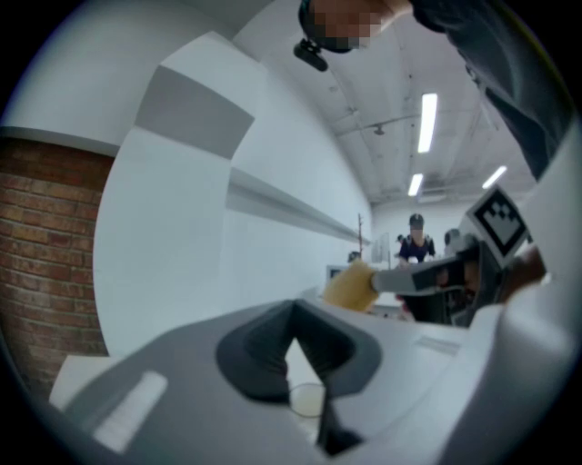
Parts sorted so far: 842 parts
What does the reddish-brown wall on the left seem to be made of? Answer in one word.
Brick

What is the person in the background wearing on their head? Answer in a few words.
A dark cap

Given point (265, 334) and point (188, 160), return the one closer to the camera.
Point (265, 334).

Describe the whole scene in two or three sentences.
A fisheye view shows a bright indoor room with white walls, a patch of reddish-brown wall on the left and long lights on the ceiling. Dark gripper fingers are in the foreground over a grey surface, and another device with a yellowish tip and a black-and-white square marker is on the right. One person leans in at the top wearing something dark on the head, and another person in a dark cap is in the background.

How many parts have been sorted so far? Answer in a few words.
842 parts

